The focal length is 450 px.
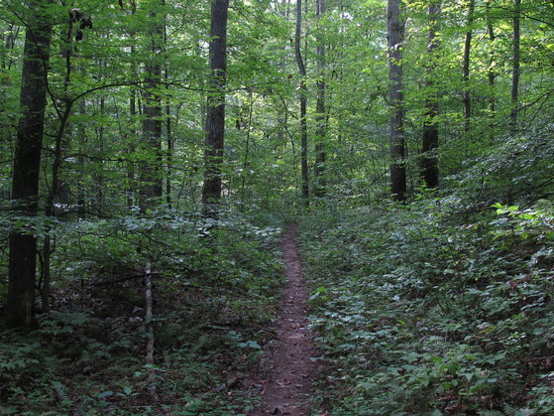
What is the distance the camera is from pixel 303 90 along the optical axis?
2028 cm

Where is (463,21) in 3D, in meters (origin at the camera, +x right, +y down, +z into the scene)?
(4.81, -4.81, 11.56)

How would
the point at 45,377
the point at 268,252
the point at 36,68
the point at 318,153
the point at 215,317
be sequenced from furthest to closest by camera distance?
the point at 318,153, the point at 268,252, the point at 215,317, the point at 36,68, the point at 45,377

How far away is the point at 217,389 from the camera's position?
558 cm

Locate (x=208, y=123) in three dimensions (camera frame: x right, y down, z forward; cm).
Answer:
(-170, -209, 1123)

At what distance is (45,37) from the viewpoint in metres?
6.40

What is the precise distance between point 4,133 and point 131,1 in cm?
267

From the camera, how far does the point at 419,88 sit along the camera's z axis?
44.3 ft

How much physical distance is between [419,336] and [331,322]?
1.43 m

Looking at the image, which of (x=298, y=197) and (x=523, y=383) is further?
(x=298, y=197)

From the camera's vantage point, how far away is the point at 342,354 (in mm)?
6366

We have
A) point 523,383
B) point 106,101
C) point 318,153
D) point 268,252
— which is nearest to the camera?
point 523,383

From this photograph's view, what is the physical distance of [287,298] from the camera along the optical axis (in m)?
9.42

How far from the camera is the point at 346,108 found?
64.5 ft

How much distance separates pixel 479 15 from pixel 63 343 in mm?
10318

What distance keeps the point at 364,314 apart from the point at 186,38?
12927 mm

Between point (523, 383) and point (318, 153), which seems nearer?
point (523, 383)

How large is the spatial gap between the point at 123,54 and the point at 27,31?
125cm

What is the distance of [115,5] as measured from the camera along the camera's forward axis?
6.52 m

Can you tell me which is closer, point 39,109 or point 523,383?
point 523,383

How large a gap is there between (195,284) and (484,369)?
5025mm

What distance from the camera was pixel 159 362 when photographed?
622cm

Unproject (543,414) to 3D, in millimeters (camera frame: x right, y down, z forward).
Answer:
(2294, 1774, 3820)
